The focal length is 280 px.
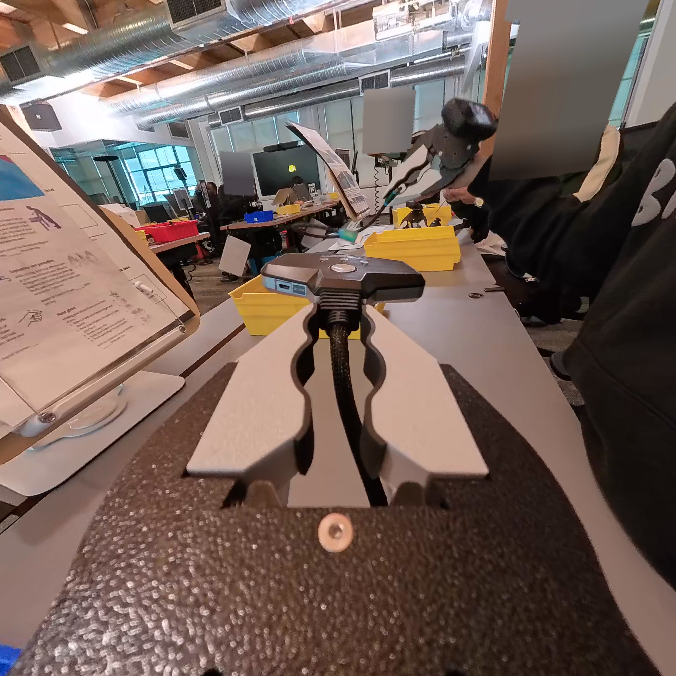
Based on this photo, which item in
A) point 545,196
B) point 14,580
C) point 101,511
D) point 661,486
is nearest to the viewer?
point 101,511

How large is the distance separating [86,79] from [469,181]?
5.743 metres

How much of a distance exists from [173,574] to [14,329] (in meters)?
0.403

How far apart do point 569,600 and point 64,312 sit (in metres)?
0.470

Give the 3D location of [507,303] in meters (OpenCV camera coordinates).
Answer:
(0.366, -0.075, 0.611)

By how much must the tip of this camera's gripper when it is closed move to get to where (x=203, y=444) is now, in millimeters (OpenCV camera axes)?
(-33, 40, -84)

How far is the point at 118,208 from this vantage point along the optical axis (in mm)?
2117

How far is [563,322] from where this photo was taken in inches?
75.24

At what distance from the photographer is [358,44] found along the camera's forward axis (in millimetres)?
4329

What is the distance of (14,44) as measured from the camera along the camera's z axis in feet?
12.172

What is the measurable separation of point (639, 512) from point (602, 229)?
0.362 meters

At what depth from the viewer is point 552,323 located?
126.0 cm

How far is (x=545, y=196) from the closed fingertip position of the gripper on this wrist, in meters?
0.500

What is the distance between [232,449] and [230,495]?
11mm

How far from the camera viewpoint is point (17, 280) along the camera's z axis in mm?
314

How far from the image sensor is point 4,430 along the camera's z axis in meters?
0.256

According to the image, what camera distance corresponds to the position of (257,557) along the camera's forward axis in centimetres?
4.7

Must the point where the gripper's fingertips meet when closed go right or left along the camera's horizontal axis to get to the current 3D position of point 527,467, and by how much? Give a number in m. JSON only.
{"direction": "right", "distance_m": 0.043}

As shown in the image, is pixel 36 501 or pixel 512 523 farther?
pixel 36 501

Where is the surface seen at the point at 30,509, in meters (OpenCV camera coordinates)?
(-0.341, 0.190, 0.315)

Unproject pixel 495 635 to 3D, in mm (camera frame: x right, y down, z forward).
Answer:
(22, 41, 40)

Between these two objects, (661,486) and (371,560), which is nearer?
(371,560)

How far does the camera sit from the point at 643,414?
0.221 metres

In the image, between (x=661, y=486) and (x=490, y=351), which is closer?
(x=661, y=486)

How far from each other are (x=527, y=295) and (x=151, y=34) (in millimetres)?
4673

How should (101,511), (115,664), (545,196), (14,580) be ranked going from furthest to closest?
1. (545,196)
2. (14,580)
3. (101,511)
4. (115,664)

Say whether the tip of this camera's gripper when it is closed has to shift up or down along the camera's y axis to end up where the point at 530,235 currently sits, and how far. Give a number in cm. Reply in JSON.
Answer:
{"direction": "up", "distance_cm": 16.0}
